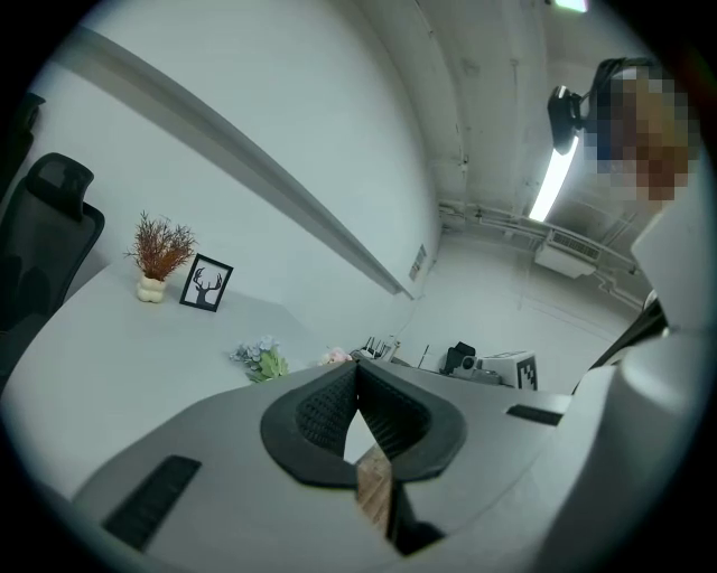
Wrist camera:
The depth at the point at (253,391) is 0.2 ft.
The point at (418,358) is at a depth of 8.7 ft.
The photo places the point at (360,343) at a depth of 7.5 ft.
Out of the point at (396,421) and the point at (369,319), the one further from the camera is the point at (369,319).
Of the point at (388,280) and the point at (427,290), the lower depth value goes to the point at (388,280).
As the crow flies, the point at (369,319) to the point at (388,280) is 1.9 ft.
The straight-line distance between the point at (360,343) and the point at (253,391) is 7.7 ft.
